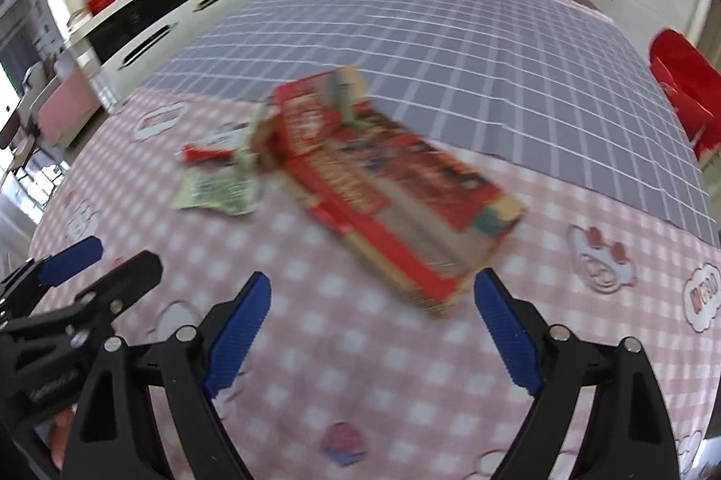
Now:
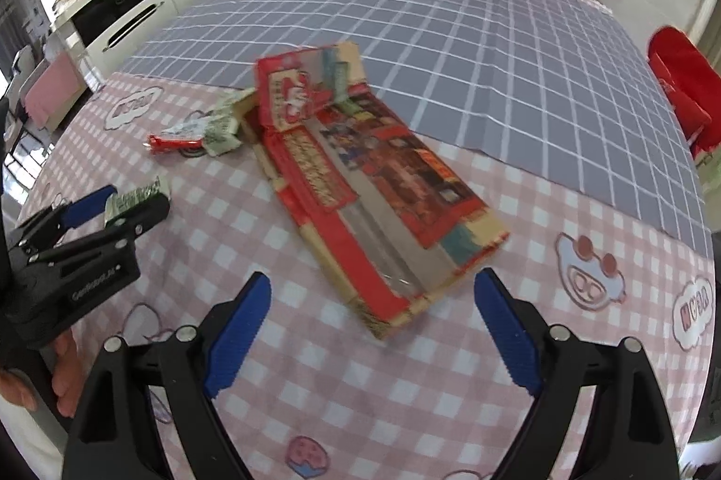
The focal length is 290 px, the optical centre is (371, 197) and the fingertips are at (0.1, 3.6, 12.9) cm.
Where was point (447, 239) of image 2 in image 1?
[476, 221]
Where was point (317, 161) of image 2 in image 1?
[344, 176]
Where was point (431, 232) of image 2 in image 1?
[461, 218]
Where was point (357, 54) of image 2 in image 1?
[370, 74]
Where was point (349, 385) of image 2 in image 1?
[387, 369]
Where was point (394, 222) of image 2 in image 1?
[426, 215]
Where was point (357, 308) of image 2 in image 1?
[396, 293]
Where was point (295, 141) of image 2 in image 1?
[319, 161]
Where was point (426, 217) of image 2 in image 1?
[454, 206]
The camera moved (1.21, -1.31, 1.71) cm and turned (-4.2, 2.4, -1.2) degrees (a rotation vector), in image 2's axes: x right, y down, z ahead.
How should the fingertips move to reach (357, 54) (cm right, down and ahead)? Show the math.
Match in image 1: (370, 74)
Lens distortion: too large to triangulate
Estimated depth ≈ 19.3 cm
Right of the camera ≈ -1.0 cm
Down from the camera ≈ -10.5 cm
Offset = (right, down, depth) − fingertips = (-1.0, -10.5, 19.3) − (0.1, 3.6, 12.9) = (-1.1, -14.1, 6.4) cm
Between the fingers? no
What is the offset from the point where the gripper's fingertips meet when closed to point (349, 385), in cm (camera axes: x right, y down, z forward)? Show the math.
Match in image 1: (387, 369)
Lens distortion: too large to triangulate
Estimated depth ≈ 11.9 cm
Right of the camera ≈ -1.1 cm
Down from the camera ≈ 9.2 cm
Offset = (right, down, depth) − fingertips = (-1.1, 9.2, 11.9) − (0.1, 3.6, 12.9) = (-1.2, 5.6, -1.0) cm
Between the fingers? no
